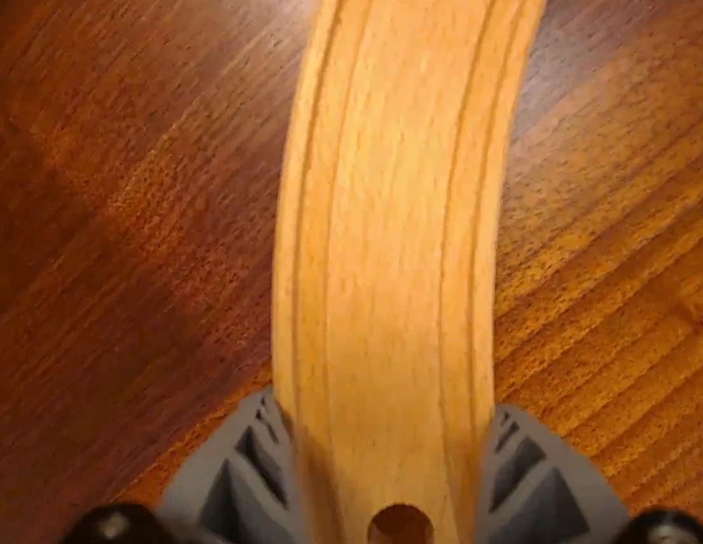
nearer the camera, point (296, 274) or point (129, 159): point (296, 274)
camera proximity point (529, 492) vs point (194, 74): point (529, 492)
distant one of point (460, 23), point (143, 372): point (143, 372)
depth reading for point (275, 23) (centimeters): 15.6
